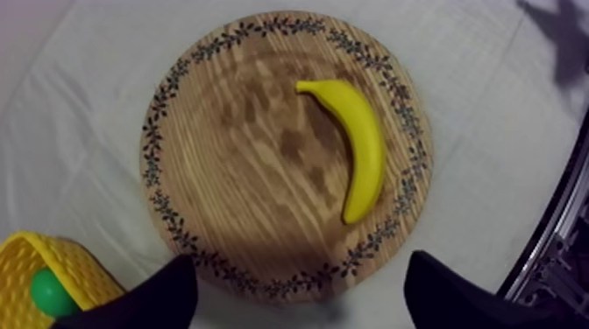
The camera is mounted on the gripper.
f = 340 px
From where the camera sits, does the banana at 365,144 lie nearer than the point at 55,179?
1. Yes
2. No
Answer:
1. Yes
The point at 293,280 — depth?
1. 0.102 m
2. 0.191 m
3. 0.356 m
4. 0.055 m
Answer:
3. 0.356 m
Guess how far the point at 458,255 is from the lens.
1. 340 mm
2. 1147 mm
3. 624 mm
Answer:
1. 340 mm
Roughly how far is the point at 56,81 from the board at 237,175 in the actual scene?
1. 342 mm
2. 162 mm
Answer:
1. 342 mm
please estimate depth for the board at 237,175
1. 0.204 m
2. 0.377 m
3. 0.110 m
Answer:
2. 0.377 m
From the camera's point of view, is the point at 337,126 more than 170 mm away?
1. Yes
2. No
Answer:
1. Yes
